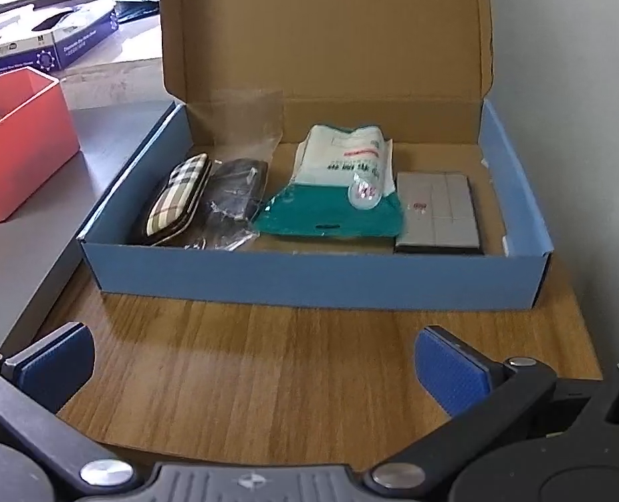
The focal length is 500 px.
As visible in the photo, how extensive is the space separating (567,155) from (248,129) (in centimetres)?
40.4

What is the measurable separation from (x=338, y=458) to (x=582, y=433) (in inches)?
8.43

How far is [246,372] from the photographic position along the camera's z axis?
1.010ft

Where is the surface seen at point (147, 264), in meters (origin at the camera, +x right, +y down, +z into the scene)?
(-0.114, 0.010, 0.340)

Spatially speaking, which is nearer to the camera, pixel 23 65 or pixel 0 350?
pixel 0 350

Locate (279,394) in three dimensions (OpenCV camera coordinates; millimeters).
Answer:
(-17, 87, 294)

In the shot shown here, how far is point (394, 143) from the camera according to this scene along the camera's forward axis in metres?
0.510

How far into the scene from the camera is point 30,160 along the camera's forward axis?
424 mm

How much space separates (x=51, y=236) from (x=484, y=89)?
0.425 meters

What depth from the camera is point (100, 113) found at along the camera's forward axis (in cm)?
57.7

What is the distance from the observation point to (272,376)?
1.000 feet

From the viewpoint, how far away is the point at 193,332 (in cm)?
33.5

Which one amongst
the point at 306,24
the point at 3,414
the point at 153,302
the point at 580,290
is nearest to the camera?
the point at 3,414

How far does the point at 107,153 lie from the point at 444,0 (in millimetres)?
384

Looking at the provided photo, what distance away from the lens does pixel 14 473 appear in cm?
5.1

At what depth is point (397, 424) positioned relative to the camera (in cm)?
27.2

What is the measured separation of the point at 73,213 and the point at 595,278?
0.700m

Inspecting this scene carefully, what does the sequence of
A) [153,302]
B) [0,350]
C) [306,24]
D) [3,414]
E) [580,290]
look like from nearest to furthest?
[3,414] → [0,350] → [153,302] → [306,24] → [580,290]

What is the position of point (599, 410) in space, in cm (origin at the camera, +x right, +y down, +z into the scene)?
(5.0, 2.8, 7.2)

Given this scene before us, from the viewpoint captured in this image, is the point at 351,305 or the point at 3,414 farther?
the point at 351,305

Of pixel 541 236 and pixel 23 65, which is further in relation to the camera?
pixel 23 65

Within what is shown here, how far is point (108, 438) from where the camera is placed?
269 millimetres

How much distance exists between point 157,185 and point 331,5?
9.85 inches
